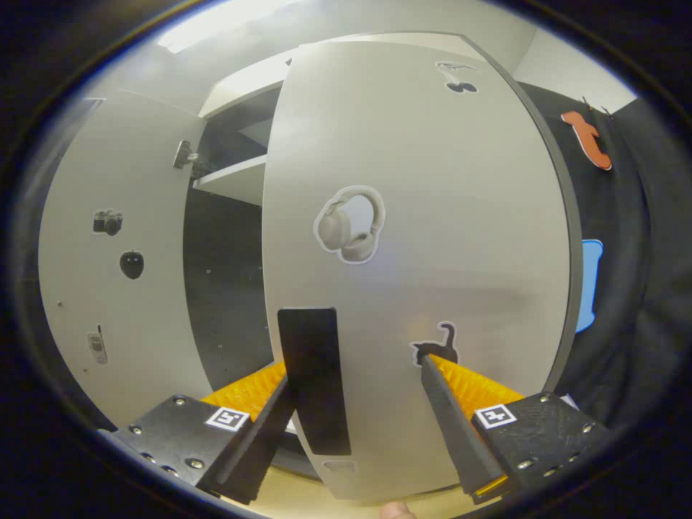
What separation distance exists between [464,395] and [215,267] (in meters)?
0.49

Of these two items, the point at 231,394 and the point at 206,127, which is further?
the point at 206,127

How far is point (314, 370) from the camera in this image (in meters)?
0.12

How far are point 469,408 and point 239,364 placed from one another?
24.75 inches

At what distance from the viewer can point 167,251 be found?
284 mm

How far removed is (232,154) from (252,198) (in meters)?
0.13

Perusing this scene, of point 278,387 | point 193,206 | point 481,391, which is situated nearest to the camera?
point 481,391

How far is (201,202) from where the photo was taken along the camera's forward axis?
373mm

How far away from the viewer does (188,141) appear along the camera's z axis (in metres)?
0.29

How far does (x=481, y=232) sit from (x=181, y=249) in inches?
16.07

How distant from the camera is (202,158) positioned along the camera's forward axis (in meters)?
0.34

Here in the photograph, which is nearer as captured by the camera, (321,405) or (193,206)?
(321,405)

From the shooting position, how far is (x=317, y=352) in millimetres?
118

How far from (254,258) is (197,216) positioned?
0.20 meters

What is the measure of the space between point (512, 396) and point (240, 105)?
53.6cm

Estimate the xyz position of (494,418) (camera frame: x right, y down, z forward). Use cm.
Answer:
(5.5, 6.9, 5.4)

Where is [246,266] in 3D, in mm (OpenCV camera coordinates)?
(-239, 18, 516)

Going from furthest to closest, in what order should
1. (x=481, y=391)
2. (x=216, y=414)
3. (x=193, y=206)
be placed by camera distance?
(x=193, y=206) > (x=481, y=391) > (x=216, y=414)

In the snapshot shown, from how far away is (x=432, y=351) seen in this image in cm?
13.9

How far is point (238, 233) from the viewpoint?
48.9cm

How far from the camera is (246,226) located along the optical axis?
0.51m

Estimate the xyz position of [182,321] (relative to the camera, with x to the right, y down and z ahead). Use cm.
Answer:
(-27.5, 11.4, 30.1)
